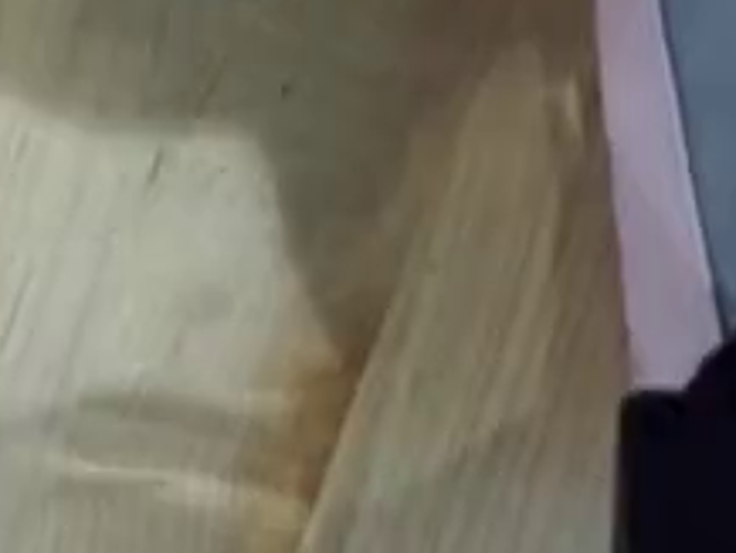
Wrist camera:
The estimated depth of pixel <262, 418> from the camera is 237 millimetres.
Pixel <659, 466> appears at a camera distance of 149 millimetres.
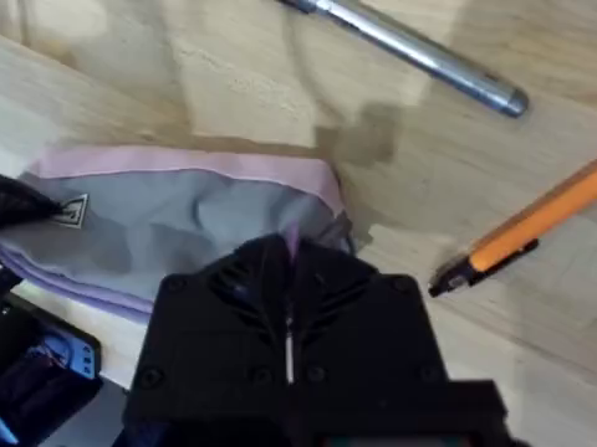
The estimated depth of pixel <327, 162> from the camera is 245 millimetres.
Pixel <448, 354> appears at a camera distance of 298 millimetres.
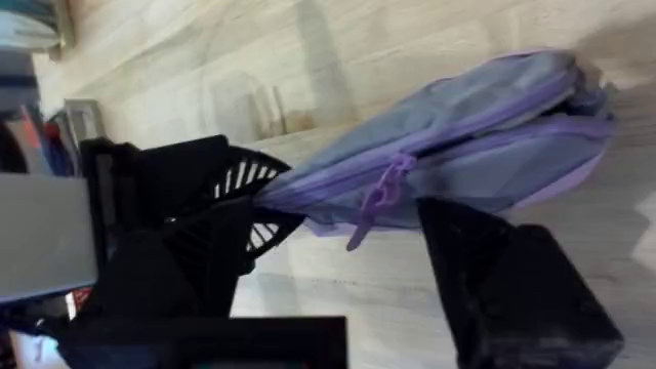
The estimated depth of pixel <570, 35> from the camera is 209 millimetres.
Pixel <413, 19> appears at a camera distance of 260 millimetres.
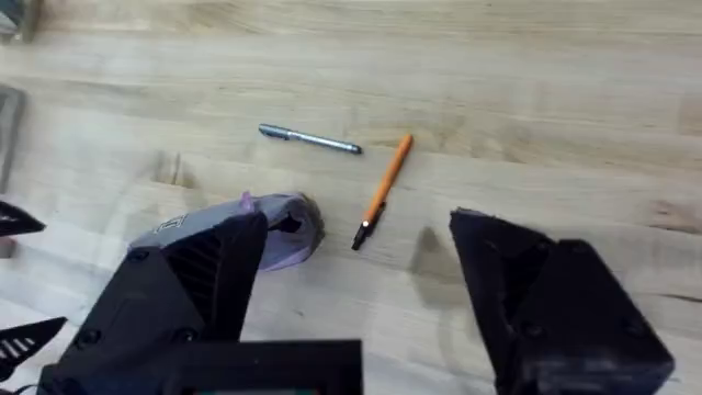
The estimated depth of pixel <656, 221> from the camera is 371 millimetres.
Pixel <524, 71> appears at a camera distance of 430 millimetres.
